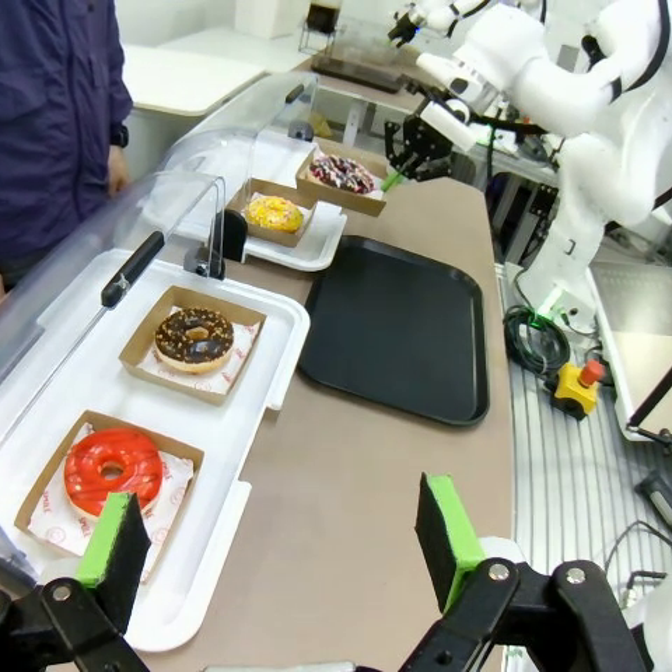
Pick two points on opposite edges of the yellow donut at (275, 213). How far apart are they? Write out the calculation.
Actual size ≈ 9.3 cm
Edges: (246, 207), (303, 218)
Size in pixels = sqrt((303 - 246)^2 + (218 - 207)^2) = 58 px
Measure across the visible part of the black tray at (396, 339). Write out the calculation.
Actual size ≈ 26.8 cm
Edges: (309, 299), (485, 358)
Size in pixels = sqrt((485 - 309)^2 + (358 - 299)^2) = 186 px
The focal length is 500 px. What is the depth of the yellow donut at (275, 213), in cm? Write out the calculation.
Depth = focal length * actual size / size in pixels = 500 * 9.3 / 58 = 80.2 cm
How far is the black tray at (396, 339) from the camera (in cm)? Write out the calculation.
Depth = focal length * actual size / size in pixels = 500 * 26.8 / 186 = 72.0 cm
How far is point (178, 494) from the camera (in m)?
0.466
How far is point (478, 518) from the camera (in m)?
0.502
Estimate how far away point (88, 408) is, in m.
0.520
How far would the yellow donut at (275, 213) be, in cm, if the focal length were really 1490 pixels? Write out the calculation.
Depth = focal length * actual size / size in pixels = 1490 * 9.3 / 58 = 238.9 cm
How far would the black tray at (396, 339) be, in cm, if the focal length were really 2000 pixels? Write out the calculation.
Depth = focal length * actual size / size in pixels = 2000 * 26.8 / 186 = 288.2 cm
